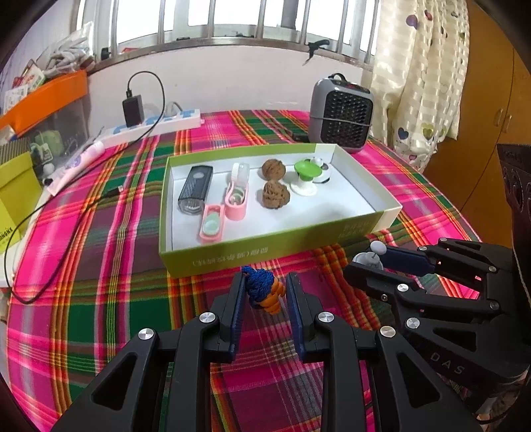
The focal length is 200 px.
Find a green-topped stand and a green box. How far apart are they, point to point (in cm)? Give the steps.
Green-topped stand: at (306, 174), depth: about 22.0 cm
Green box: at (265, 256), depth: about 16.6 cm
Gap across the image: about 9.3 cm
Depth gap = 22.0 - 16.6 = 5.4 cm
Straight-line distance = sqrt(gap across the image^2 + depth gap^2) = sqrt(9.3^2 + 5.4^2) = 10.8 cm
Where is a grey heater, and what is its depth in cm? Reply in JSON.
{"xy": [341, 116], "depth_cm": 28.8}
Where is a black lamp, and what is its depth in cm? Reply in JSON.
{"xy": [194, 189], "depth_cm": 19.4}
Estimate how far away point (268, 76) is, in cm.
48.9
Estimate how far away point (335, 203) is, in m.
0.236
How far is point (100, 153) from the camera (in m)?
0.289
